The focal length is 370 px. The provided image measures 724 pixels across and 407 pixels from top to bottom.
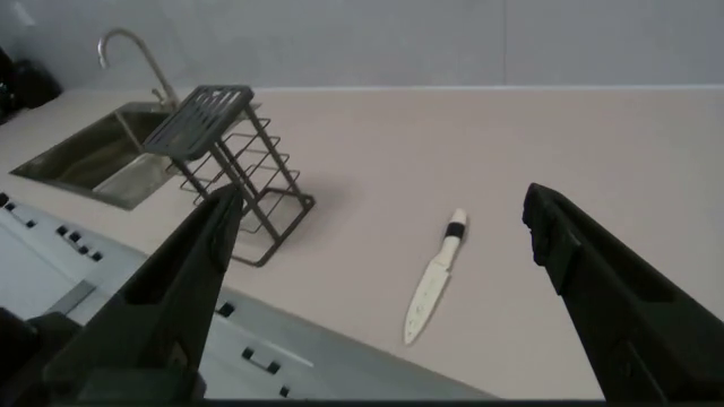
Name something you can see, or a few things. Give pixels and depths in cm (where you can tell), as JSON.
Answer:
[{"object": "knife", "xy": [436, 277], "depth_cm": 43.6}, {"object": "rack", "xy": [232, 158]}]

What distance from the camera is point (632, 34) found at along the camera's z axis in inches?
23.95

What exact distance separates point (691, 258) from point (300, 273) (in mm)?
447

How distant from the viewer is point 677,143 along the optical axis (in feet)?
1.59

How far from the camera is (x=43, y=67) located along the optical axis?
150.8 centimetres

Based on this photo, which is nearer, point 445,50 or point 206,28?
point 445,50

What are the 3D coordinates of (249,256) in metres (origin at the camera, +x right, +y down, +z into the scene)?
(-0.162, 0.078, 0.553)

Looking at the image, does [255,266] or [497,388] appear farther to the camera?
[255,266]

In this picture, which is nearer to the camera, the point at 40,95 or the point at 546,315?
the point at 546,315

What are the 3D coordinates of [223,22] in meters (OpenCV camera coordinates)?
(-0.354, -0.479, 0.969)

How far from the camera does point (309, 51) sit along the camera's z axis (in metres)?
0.92

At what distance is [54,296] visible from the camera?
1648 mm

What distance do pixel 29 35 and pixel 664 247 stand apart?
1995 millimetres

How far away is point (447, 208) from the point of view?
1.685 ft

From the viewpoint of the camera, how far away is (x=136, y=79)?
4.247 feet

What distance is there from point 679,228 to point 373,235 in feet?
1.16

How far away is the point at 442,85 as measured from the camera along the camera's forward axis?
809 millimetres

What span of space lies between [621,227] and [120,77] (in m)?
1.54
